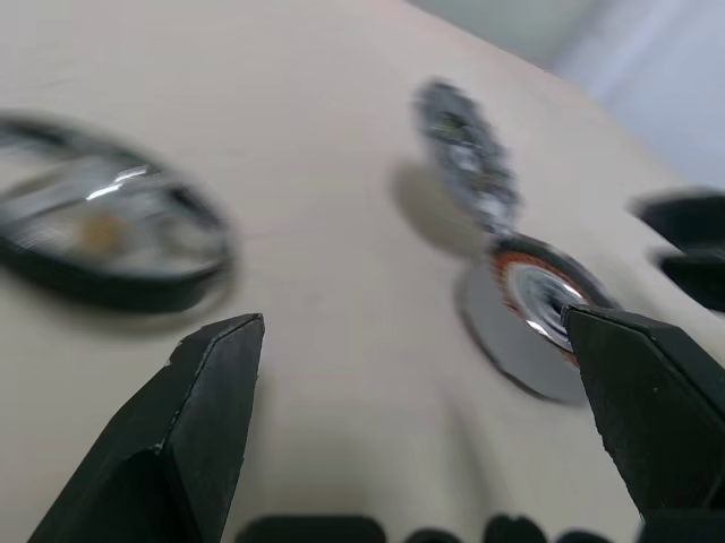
Distance of the surface at [359, 482] from camera < 22 centimeters? (Y/N)
=> Y
If I'm looking through this camera, how far away is the surface at [680, 67]?
=> 90.2 centimeters
Determine whether the surface at [465, 470] is positioned farther from the camera than the surface at [642, 216]. (Y/N)
=> N
Tell me the distance from the viewpoint to the surface at [184, 186].
=> 16.2 centimeters
Quick check: how far is the surface at [680, 67] from the surface at [642, 216]?
=> 96.7 centimeters
Estimate how far from the lens the surface at [664, 499] is.
=> 6.9 centimeters
How far into the scene is the surface at [120, 154], counting from the camera?
=> 15.8 centimeters
